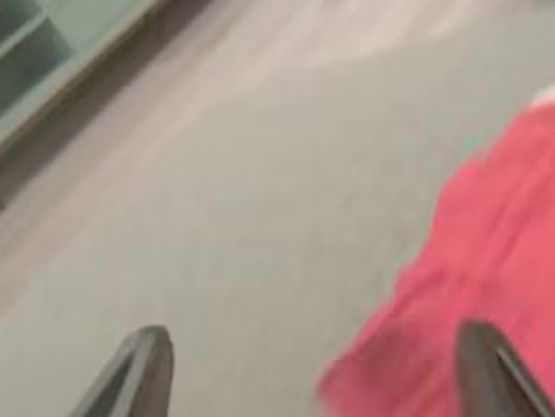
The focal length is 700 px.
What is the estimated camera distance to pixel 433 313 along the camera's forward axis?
6.29 inches

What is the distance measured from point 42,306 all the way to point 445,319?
35.5 centimetres

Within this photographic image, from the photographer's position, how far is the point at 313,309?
10.86 inches

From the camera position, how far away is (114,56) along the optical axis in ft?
9.397

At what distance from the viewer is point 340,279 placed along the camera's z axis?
28.0cm

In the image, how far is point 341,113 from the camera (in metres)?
0.418

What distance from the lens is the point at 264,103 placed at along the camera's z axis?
522mm

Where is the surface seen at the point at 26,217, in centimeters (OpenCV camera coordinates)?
(-67.1, 2.8, 191.9)

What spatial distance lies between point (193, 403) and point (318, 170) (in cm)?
14.7

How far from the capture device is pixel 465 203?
0.178 meters

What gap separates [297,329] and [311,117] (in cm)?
19.6

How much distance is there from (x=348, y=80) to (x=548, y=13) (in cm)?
12.8

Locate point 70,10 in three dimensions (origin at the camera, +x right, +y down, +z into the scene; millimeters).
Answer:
(-644, -611, 2306)

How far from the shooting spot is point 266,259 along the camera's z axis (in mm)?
325

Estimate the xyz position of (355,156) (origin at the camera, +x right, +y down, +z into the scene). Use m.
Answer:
(0.040, -0.026, 0.359)

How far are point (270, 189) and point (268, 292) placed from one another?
0.097 m

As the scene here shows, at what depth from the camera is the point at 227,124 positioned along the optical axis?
52.8 cm
